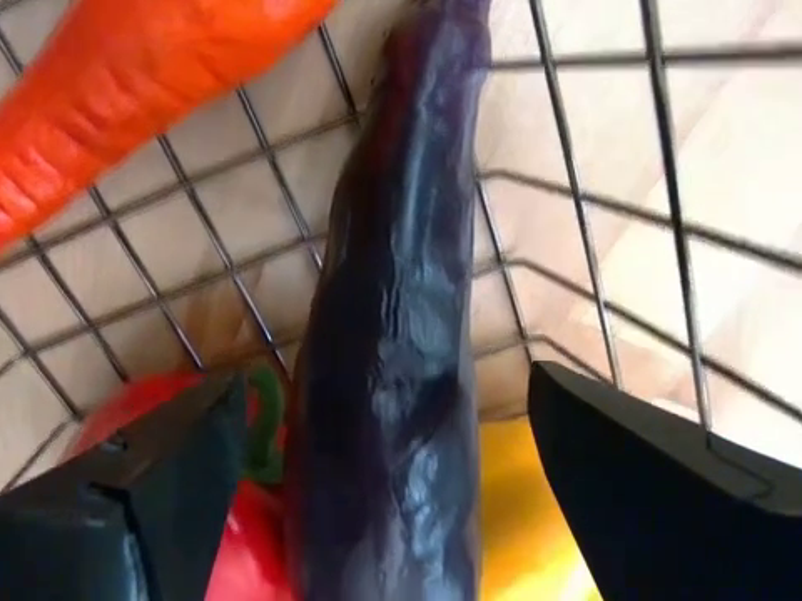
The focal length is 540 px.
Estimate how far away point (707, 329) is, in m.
0.175
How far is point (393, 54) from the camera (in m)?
0.116
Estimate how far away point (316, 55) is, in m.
0.140
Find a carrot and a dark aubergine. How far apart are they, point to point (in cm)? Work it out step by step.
Carrot: at (97, 116), depth ≈ 11.4 cm
Dark aubergine: at (391, 334), depth ≈ 10.9 cm
Difference across the image ≈ 7.7 cm
Depth difference = 11.4 - 10.9 = 0.5 cm
Straight-line distance = √(difference across the image² + depth difference²) = √(7.7² + 0.5²) = 7.7 cm
